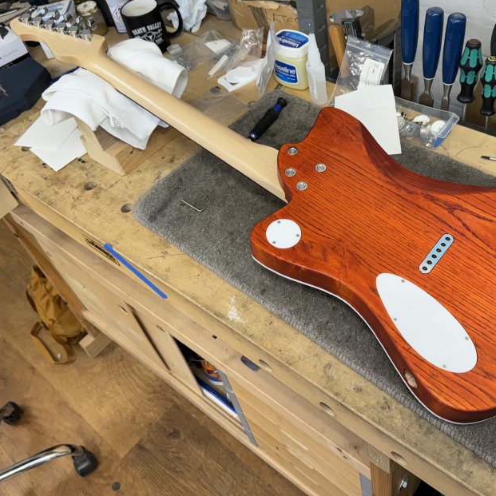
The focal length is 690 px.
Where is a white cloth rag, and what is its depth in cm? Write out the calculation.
Position in the image: (98, 107)
Opposite edges: (47, 88), (165, 126)
Size in pixels = √((165 - 47)² + (126 - 88)²) = 124 px
True size ≈ 22.0 cm
Distance from the camera = focal length × true size / size in pixels = 690 × 22.0 / 124 = 122.4 cm
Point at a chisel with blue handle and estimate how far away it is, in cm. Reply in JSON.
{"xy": [409, 40], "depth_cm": 128.3}
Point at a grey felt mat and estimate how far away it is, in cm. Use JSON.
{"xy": [350, 339], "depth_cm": 99.4}
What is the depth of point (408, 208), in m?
1.025
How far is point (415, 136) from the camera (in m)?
1.242
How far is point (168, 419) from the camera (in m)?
1.851
